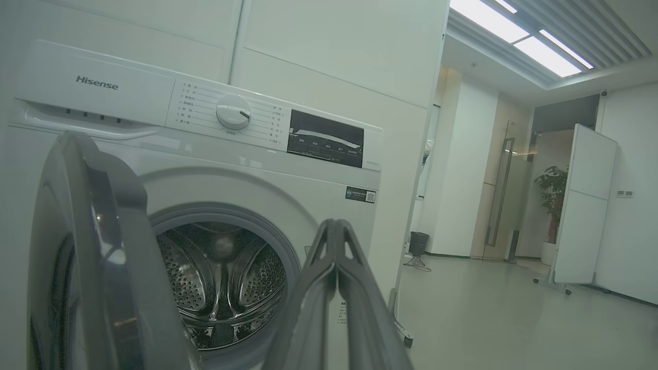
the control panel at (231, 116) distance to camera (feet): 1.4
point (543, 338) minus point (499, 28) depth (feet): -3.9
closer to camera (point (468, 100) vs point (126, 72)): point (126, 72)
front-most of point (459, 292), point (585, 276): point (459, 292)
